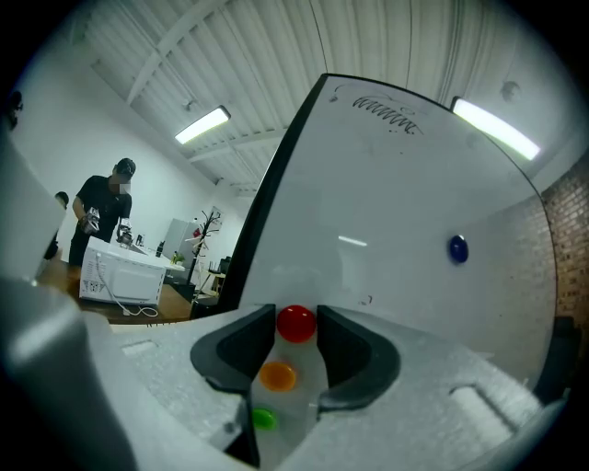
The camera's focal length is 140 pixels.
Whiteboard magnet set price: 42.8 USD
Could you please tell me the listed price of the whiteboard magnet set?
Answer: The listed price of the whiteboard magnet set is 42.8 USD.
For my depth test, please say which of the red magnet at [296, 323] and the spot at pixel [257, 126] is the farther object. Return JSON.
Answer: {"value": "spot at pixel [257, 126]"}
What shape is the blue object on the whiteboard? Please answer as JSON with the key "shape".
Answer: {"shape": "round"}
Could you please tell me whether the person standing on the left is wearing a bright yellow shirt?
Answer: No, the person standing on the left is wearing a dark shirt.
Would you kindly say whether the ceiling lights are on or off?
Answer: The ceiling lights are on.
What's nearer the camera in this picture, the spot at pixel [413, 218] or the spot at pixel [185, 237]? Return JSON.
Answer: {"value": "spot at pixel [413, 218]"}
